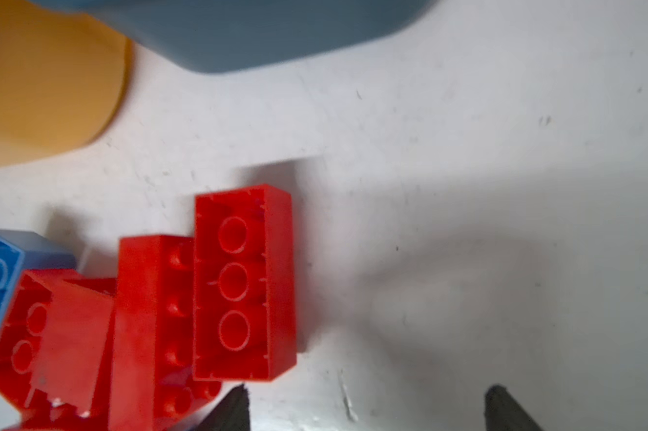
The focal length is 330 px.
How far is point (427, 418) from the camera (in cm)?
11.7
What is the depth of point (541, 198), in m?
0.12
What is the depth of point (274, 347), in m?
0.11
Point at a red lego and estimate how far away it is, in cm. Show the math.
Pixel: (244, 265)
Edges: (194, 283), (293, 283)
Size in the image = 293 - 194 = 99 px
Actual size ≈ 3.5 cm
Distance = focal length · actual size / size in the image = 330 · 3.5 / 99 = 11.7 cm
